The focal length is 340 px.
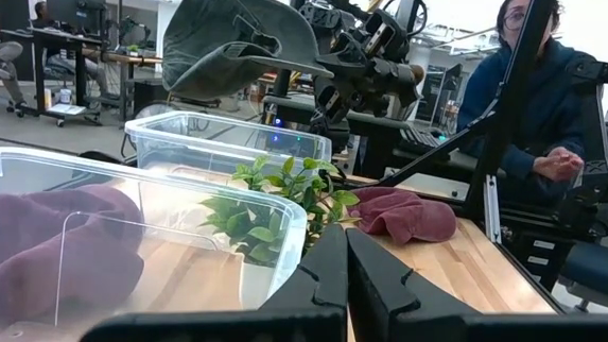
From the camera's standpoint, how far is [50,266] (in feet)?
0.95

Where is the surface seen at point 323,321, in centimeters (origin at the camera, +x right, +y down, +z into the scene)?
(0.2, 1.6, 3.5)

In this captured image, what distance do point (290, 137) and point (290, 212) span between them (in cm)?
32.0

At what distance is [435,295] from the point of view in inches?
2.46

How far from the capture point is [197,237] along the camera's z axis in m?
0.29

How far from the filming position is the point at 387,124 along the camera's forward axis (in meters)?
1.14

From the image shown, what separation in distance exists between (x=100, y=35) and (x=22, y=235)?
12.771ft

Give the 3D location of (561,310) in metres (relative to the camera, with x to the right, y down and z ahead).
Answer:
(0.378, 0.204, 0.478)

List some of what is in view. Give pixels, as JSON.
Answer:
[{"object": "person", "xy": [532, 104]}]

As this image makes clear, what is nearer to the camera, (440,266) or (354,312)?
(354,312)

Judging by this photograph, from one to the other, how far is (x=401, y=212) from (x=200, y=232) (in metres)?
0.41

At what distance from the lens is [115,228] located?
0.29 meters

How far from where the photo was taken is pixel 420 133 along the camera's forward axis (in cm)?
125.7

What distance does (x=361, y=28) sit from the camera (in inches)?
20.80

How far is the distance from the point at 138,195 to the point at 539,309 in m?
0.55

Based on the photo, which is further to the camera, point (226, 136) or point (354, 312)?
point (226, 136)

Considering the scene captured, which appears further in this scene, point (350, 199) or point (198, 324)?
point (350, 199)

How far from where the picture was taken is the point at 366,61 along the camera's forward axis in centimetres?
53.3
